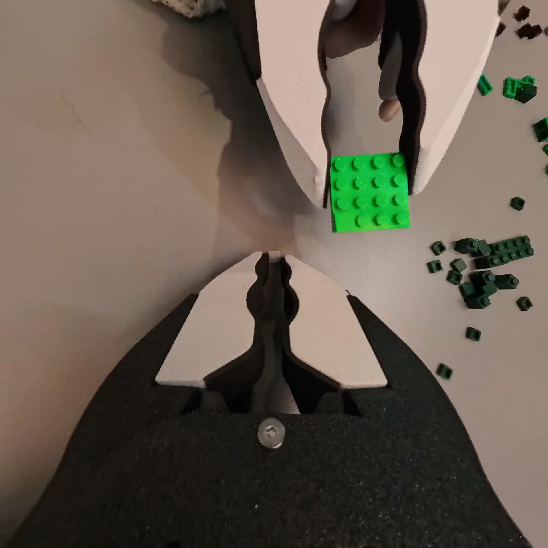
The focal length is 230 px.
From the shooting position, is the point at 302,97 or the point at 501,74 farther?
the point at 501,74

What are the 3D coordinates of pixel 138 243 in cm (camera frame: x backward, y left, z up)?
(-13.7, 8.1, 1.8)

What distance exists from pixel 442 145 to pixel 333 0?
2.50 inches

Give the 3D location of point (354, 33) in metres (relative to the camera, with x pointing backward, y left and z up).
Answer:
(-0.118, -0.041, 0.123)

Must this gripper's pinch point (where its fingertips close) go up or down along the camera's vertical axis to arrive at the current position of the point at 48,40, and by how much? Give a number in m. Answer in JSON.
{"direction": "up", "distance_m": 0.136}

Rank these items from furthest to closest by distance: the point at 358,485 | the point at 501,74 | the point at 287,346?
the point at 501,74 → the point at 287,346 → the point at 358,485

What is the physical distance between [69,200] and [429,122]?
184 mm

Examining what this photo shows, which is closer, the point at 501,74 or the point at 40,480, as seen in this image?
the point at 40,480

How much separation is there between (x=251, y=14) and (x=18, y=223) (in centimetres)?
15.7

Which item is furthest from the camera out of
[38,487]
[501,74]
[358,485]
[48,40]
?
[501,74]

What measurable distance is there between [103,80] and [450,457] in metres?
0.238

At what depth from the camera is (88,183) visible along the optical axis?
0.449 ft

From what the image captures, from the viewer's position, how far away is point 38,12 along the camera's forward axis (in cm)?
14.5

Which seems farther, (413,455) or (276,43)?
(276,43)

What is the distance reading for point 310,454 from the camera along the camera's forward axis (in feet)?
0.152

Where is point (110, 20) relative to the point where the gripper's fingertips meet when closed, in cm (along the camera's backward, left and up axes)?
(-0.7, 10.7, 15.6)

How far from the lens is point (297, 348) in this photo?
73mm

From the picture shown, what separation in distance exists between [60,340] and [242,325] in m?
0.116

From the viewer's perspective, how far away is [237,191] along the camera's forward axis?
149 millimetres

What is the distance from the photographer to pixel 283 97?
0.087 meters

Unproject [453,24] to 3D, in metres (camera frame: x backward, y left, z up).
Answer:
(-0.075, -0.059, 0.081)

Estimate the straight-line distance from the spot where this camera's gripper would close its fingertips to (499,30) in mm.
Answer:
271

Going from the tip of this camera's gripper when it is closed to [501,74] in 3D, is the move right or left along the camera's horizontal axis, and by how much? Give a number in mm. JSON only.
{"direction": "right", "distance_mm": 188}

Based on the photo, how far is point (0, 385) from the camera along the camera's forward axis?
11.9cm

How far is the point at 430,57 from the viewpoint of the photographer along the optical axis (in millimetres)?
79

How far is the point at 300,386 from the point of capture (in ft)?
0.237
